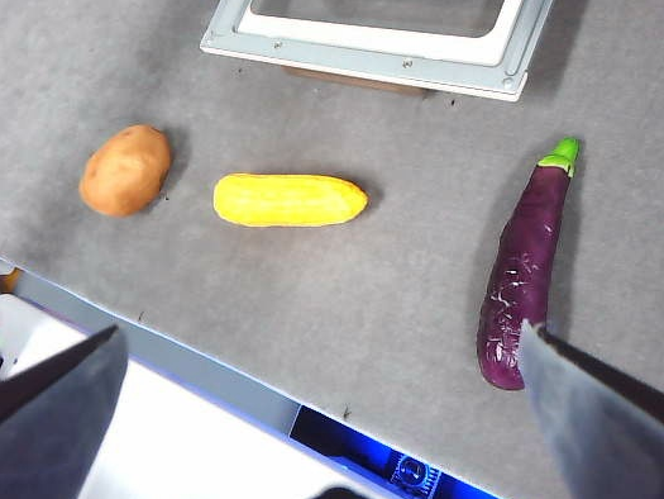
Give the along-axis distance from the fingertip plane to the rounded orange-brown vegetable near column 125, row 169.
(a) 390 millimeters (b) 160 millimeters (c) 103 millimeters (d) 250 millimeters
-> (a) 390 millimeters
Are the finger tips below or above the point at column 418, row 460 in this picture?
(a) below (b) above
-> (b) above
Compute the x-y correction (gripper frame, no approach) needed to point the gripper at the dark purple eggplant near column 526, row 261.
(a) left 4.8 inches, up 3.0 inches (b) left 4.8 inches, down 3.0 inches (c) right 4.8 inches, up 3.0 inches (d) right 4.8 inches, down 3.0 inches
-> (d) right 4.8 inches, down 3.0 inches
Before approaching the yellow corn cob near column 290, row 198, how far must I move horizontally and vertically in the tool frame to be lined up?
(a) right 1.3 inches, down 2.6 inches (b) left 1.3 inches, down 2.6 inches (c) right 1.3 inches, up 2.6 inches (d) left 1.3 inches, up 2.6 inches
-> (b) left 1.3 inches, down 2.6 inches
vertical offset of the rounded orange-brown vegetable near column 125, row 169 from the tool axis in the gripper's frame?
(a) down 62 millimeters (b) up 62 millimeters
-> (a) down 62 millimeters
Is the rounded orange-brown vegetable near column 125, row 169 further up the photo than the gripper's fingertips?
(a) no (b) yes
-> (b) yes
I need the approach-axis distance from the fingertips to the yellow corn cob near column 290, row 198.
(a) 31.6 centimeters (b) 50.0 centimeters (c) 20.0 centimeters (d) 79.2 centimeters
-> (a) 31.6 centimeters
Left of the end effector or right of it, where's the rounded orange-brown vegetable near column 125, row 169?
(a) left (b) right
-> (a) left
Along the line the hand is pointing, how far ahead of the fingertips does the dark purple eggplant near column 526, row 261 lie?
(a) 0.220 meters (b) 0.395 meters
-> (a) 0.220 meters
